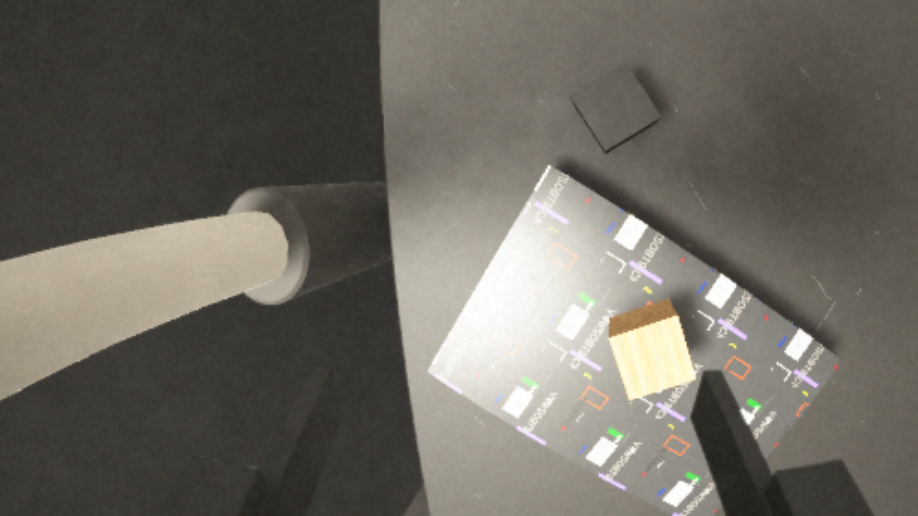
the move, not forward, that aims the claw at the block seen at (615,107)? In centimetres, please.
right: 5.3, up: 3.5
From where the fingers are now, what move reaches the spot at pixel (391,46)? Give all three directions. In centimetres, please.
left: 8.8, up: 6.9, forward: 26.3
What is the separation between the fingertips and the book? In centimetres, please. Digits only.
19.8
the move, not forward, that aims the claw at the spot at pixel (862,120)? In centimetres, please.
right: 23.0, up: 4.1
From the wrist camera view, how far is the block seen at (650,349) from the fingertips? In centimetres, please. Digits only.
16.1
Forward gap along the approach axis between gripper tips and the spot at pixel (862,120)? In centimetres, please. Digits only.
19.6
